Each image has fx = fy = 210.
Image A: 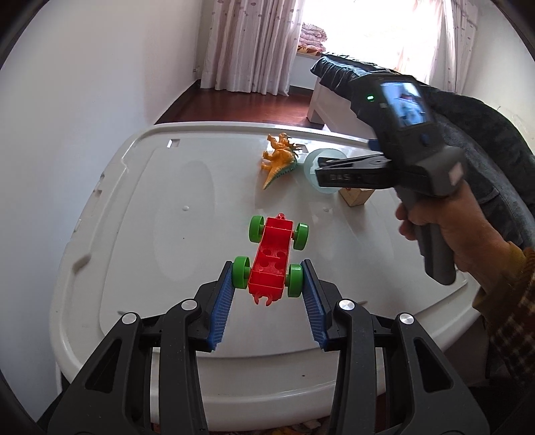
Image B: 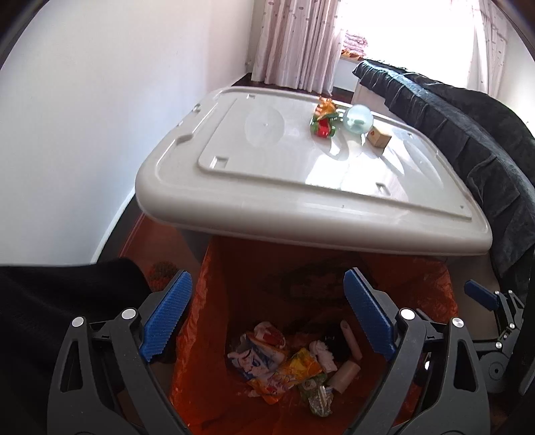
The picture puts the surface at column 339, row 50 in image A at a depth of 154.4 centimetres.
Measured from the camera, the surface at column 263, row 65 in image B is 158.1 centimetres away.
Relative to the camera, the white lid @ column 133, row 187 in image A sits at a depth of 23.3 centimetres.
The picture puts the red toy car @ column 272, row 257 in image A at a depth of 12.2 centimetres.
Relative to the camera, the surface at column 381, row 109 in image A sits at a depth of 12.7 centimetres.
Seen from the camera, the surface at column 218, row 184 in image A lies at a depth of 26.3 centimetres.
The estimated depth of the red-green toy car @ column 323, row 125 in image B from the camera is 34.7 centimetres.
